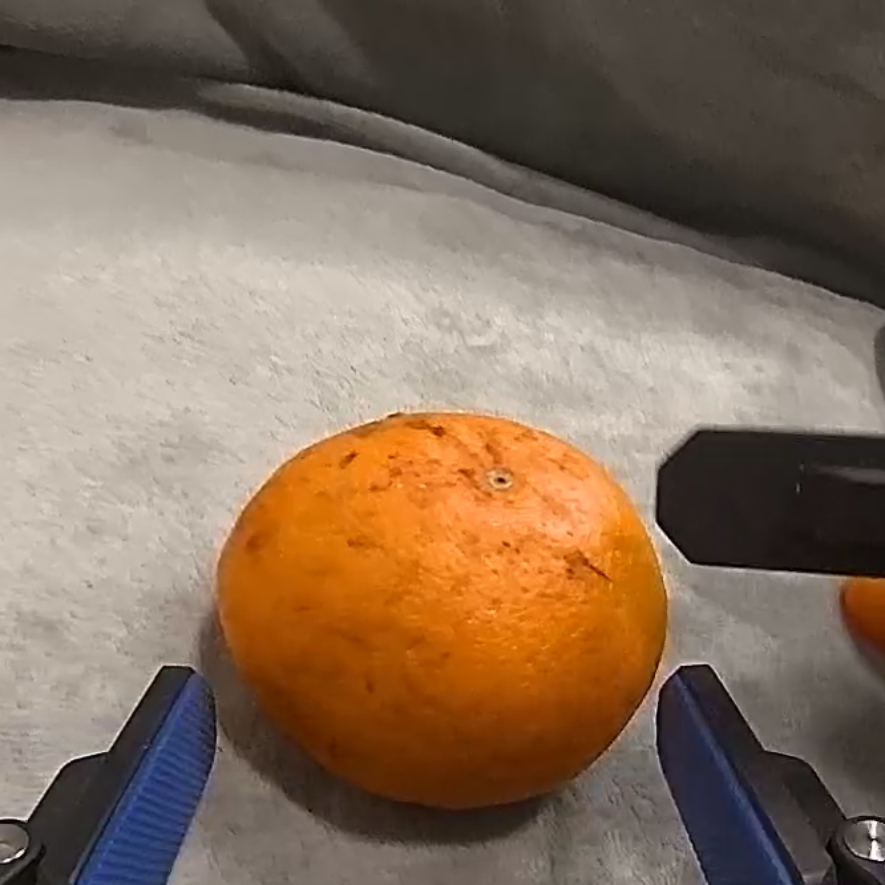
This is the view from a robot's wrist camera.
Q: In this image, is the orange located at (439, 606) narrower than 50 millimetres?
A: nope
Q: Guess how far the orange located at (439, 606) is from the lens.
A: about 10.7 centimetres
